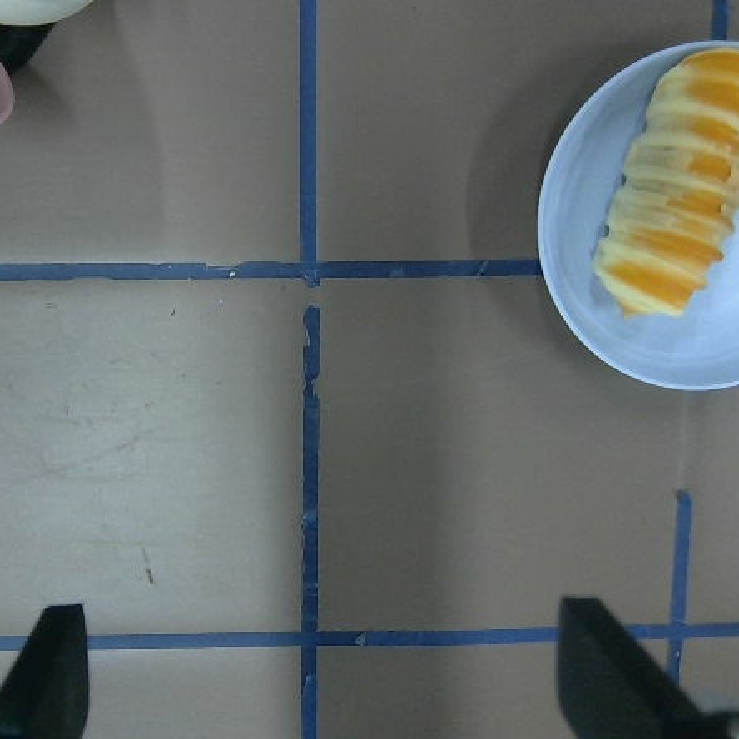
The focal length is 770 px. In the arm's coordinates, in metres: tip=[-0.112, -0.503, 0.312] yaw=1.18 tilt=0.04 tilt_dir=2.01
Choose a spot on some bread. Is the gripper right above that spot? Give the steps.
Bread: pixel (693, 160)
Going straight down, the gripper lands at: (267, 390)
Gap right in the picture ≈ 0.235 m
Gap up in the picture ≈ 0.129 m
Picture right, in the arm's axes = (cos(yaw), sin(yaw)) = (cos(1.18), sin(1.18)) = (0.381, 0.925)
Picture up, in the arm's axes = (-sin(yaw), cos(yaw)) = (-0.925, 0.381)
Move = gap right × picture right + gap up × picture up = 0.235 × (0.381, 0.925) + 0.129 × (-0.925, 0.381) = (-0.030, 0.267) m
New position = tip + move = (-0.112, -0.503) + (-0.030, 0.267) = (-0.142, -0.236) m
Distance to move = √((-0.030)² + 0.267²) = 0.269 m
Lined up (within 0.02 m)? 0.269 ≥ 0.02, so no
